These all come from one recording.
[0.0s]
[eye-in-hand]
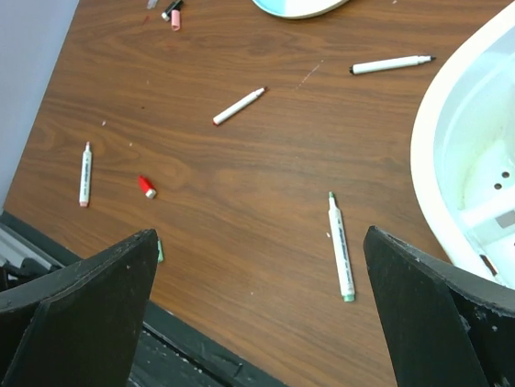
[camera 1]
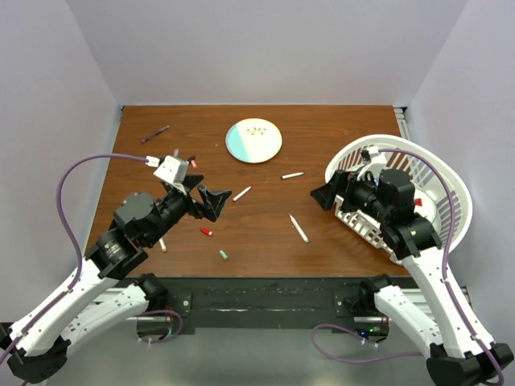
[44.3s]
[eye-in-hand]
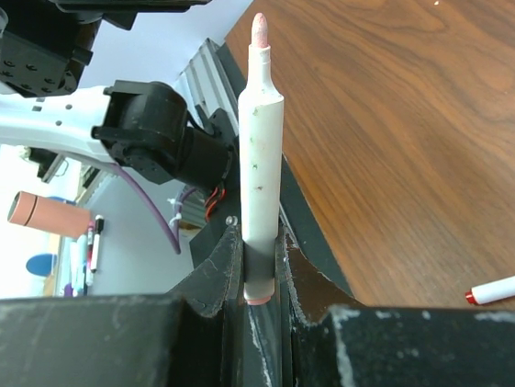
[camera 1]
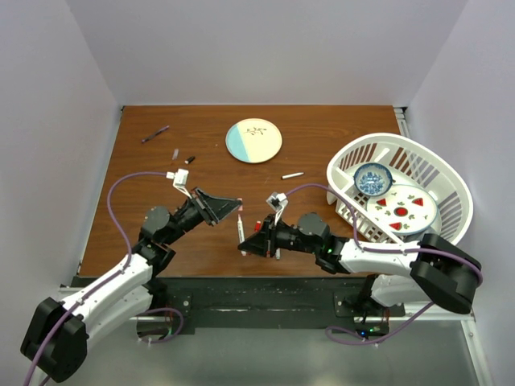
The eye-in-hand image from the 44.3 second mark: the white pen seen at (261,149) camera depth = 105 mm.
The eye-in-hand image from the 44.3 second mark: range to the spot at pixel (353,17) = 376 mm.
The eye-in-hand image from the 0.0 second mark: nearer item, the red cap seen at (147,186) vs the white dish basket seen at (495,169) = The white dish basket.
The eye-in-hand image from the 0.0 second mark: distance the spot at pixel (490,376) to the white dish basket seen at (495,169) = 288 mm.
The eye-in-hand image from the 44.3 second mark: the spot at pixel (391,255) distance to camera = 261 mm.
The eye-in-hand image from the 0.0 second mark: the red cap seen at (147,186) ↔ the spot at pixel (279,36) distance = 273 mm.
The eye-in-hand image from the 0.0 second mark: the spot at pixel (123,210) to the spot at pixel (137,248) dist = 451 mm.
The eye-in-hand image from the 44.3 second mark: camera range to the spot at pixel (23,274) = 2208 mm.
